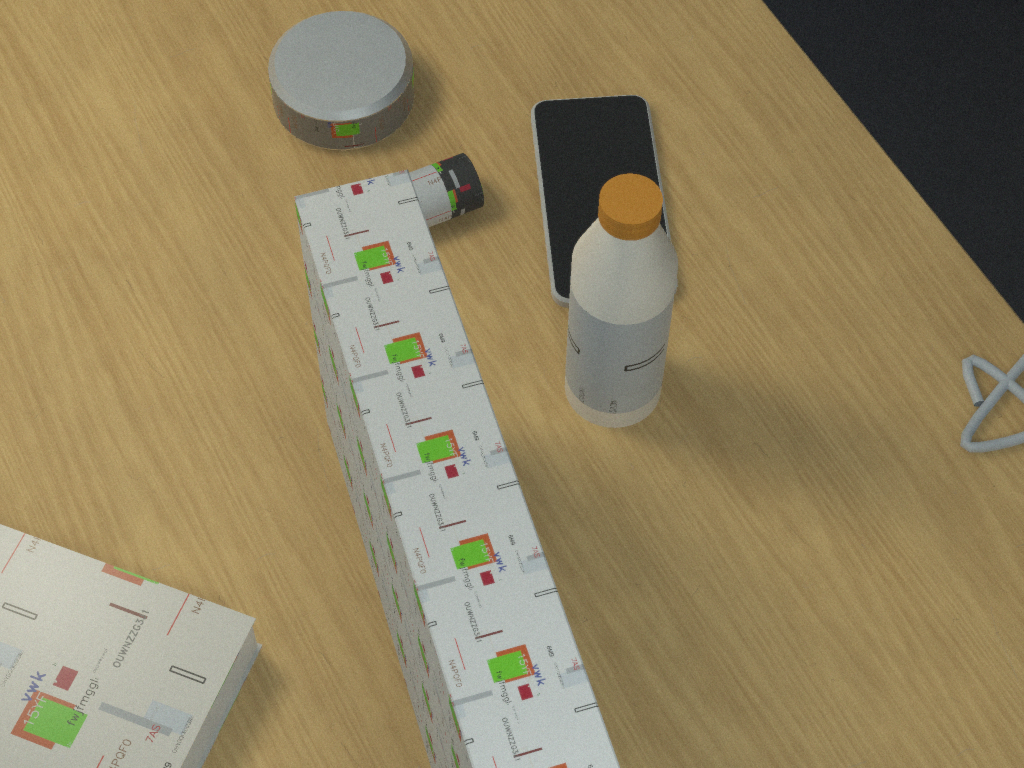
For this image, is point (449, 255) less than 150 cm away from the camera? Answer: Yes.
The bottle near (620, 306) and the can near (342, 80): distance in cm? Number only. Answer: 27.3
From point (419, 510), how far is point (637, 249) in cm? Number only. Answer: 20.4
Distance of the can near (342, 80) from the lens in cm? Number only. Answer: 111.5
